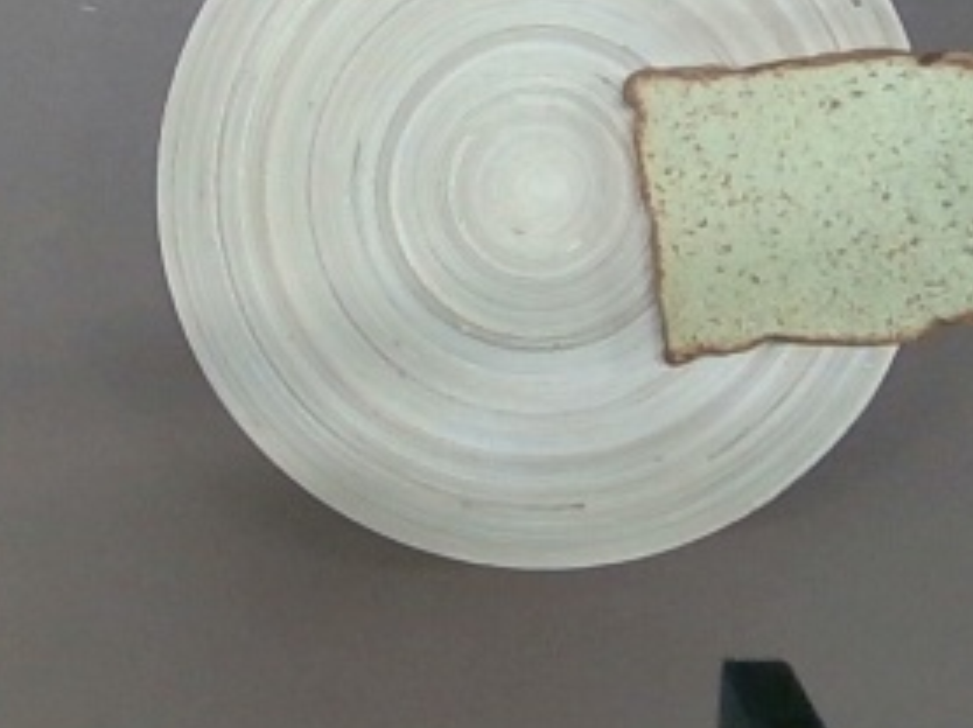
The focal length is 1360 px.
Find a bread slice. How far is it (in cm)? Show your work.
Position in the image: (845, 194)
Endpoints: (823, 57), (851, 339)
Span in pixels = sqrt((851 - 823)**2 + (339 - 57)**2) = 283 px
True span ~ 10.6 cm
Depth = focal length * true span / span in pixels = 1360 * 10.6 / 283 = 50.9 cm
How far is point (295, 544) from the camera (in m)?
0.58
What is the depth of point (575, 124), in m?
0.54
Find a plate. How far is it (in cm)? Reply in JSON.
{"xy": [404, 225], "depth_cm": 54.9}
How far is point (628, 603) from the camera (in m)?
0.57
